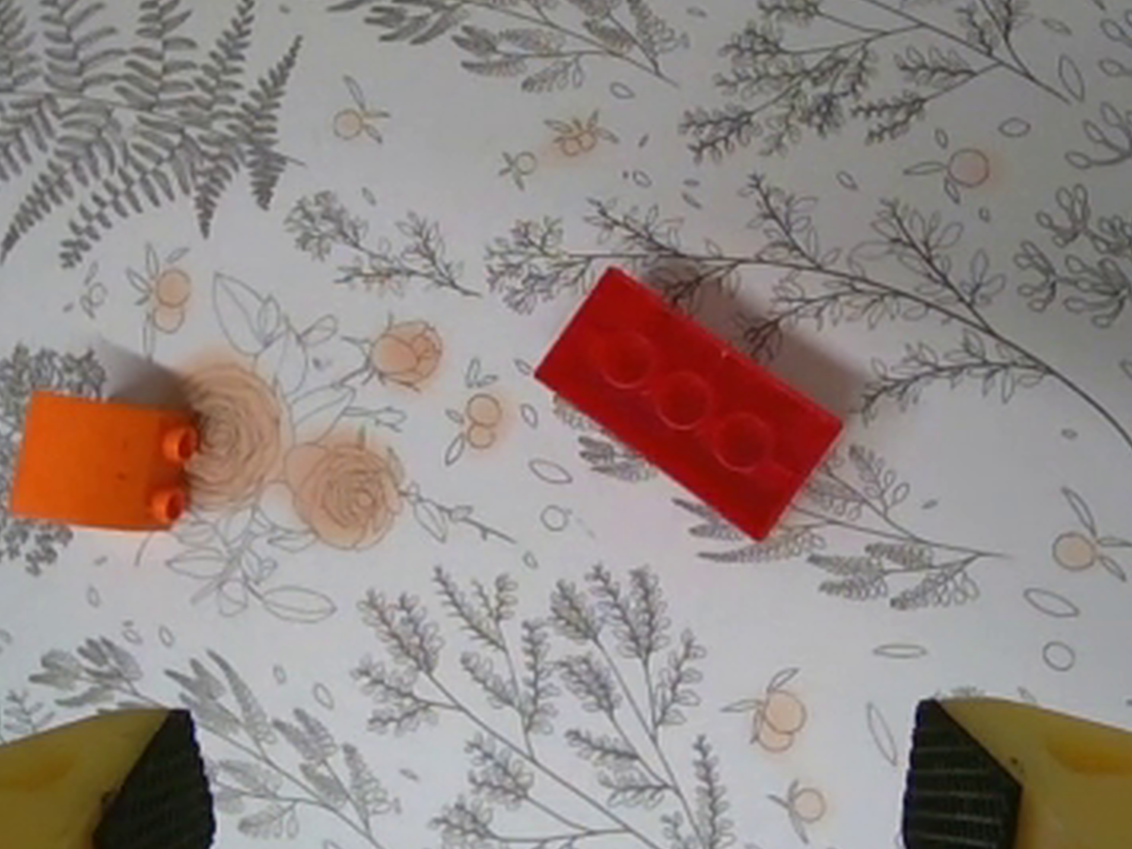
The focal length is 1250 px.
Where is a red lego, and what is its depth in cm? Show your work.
Location: (688, 399)
Edges: (569, 319), (806, 485)
Size in the image = sqrt((806 - 569)**2 + (485 - 319)**2) = 289 px
True size ~ 6.4 cm
Distance = focal length * true size / size in the image = 1250 * 6.4 / 289 = 27.7 cm
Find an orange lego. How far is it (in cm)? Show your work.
Location: (96, 465)
Edges: (16, 455), (190, 472)
Size in the image = sqrt((190 - 16)**2 + (472 - 455)**2) = 175 px
True size ~ 4.3 cm
Distance = focal length * true size / size in the image = 1250 * 4.3 / 175 = 30.7 cm
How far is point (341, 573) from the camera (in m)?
0.316
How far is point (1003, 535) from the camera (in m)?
0.274
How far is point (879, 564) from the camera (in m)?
0.280
